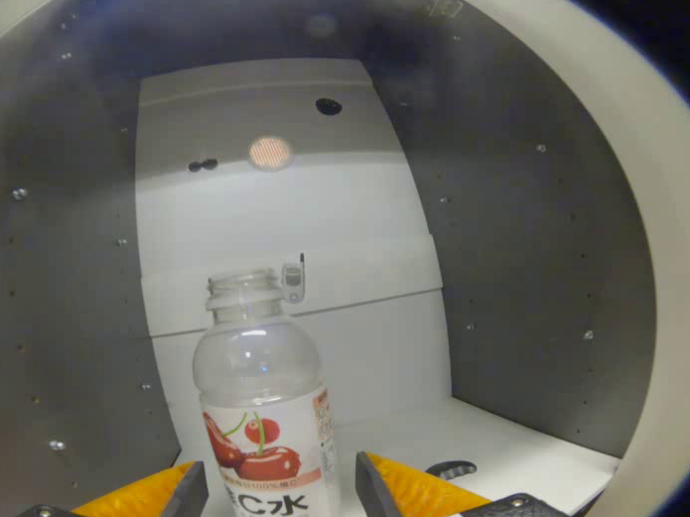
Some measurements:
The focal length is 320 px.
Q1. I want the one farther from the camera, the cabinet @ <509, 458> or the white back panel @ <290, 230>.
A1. The white back panel.

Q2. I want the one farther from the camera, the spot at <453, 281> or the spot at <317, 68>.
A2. The spot at <317, 68>.

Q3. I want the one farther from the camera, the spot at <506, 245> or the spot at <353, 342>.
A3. The spot at <353, 342>.

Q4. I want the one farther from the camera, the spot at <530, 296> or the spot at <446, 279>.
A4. The spot at <446, 279>.

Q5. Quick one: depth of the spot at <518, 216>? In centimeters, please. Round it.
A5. About 30 cm.

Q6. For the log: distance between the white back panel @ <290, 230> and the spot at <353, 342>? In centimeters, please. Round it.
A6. About 19 cm.

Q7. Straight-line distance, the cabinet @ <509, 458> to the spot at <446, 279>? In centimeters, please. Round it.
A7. About 28 cm.

